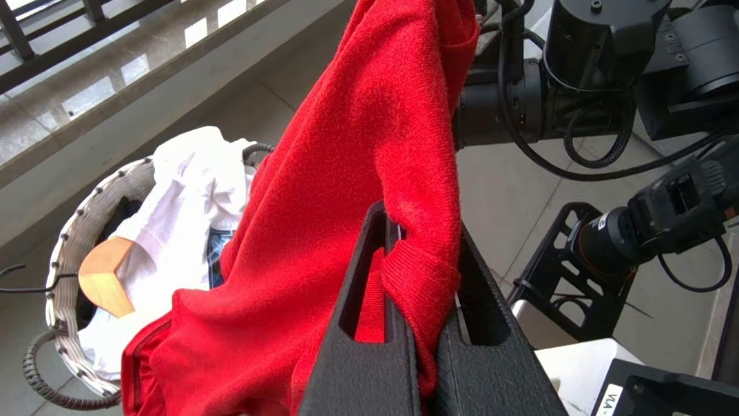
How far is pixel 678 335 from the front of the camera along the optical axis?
4.262ft

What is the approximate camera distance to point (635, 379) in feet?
1.12

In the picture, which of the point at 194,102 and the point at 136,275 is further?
the point at 194,102

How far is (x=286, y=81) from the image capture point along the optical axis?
4.129 ft

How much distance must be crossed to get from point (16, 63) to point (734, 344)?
5.885ft

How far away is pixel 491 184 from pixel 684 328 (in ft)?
2.40

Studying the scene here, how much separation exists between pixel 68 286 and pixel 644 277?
1.46 meters

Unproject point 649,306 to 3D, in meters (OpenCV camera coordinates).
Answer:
(0.827, 0.292, 1.302)

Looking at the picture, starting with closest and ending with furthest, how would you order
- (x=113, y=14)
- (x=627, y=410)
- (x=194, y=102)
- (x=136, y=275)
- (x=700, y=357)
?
(x=627, y=410) → (x=136, y=275) → (x=113, y=14) → (x=194, y=102) → (x=700, y=357)

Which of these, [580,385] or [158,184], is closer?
[580,385]

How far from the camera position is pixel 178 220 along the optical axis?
2.223 feet

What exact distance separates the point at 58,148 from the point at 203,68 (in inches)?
13.23

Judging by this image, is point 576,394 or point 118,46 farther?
point 118,46

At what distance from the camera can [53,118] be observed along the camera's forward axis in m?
0.75

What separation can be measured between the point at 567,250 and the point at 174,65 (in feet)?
2.58

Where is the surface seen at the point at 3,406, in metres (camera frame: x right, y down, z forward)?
(-0.660, 0.357, 0.791)

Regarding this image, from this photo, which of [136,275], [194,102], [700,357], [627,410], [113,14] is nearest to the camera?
[627,410]

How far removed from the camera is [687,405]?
32.4 centimetres

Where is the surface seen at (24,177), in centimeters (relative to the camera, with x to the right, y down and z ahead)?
(-57.4, -5.1, 74.8)

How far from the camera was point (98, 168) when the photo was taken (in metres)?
0.92

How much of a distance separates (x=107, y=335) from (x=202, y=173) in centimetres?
26.3

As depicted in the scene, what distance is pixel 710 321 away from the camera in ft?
4.47

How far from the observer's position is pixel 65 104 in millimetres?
765
